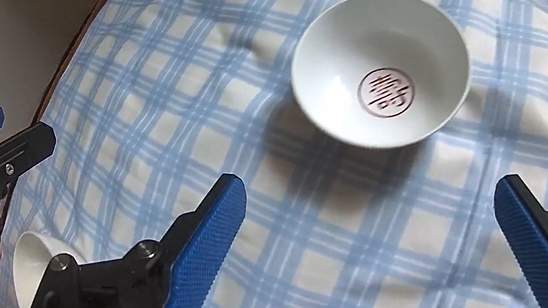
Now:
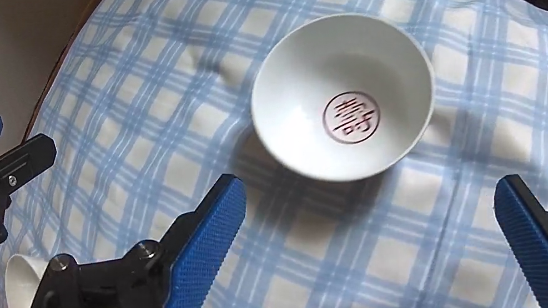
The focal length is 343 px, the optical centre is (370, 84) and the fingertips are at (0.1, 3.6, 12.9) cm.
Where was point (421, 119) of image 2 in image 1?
[457, 93]
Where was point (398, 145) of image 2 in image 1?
[433, 119]
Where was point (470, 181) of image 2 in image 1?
[500, 156]
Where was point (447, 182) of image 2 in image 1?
[478, 157]
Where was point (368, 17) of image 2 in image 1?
out of view
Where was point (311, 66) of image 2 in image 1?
[348, 42]
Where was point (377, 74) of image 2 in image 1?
[412, 51]
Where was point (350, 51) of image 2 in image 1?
[387, 28]
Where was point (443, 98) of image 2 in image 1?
[475, 76]
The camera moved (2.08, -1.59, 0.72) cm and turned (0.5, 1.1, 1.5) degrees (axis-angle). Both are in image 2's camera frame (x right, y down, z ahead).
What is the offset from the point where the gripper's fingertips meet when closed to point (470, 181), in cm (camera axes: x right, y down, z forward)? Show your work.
In image 1: (500, 156)
Lens distortion: small
Without the rotation = (500, 156) rotated by (-0.5, -1.1, -1.5) degrees = (495, 155)
Disparity in y = 155 − 181 = -26 px
Pixels from centre = 155 − 84 = 71 px
Depth = (focal length × move down − pixels from centre × move ahead) ÷ disparity = (343 × (-1.59) − 71 × 0.72) ÷ (-26) = (-545.37 − 51.12) ÷ (-26) = -596.49 ÷ (-26) = 22.9 cm
Right of the camera ≈ 7.1 cm
Down from the camera ≈ 6.8 cm
Offset = (right, down, depth) − fingertips = (7.1, 6.8, 22.9) − (0.1, 3.6, 12.9) = (7.0, 3.2, 10.0) cm
Between the fingers? no
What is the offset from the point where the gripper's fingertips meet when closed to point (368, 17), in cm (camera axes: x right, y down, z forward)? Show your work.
In image 1: out of view, so can't triangulate
Depth ≈ 23.1 cm
Right of the camera = (x − centre x) × depth ÷ focal length = (368 − 370) × 23.1 ÷ 343 = -0.1 cm
Down from the camera = (y − centre y) × depth ÷ focal length = (17 − 84) × 23.1 ÷ 343 = -4.5 cm
Offset = (right, down, depth) − fingertips = (-0.1, -4.5, 23.1) − (0.1, 3.6, 12.9) = (-0.2, -8.1, 10.2) cm
Between the fingers? no
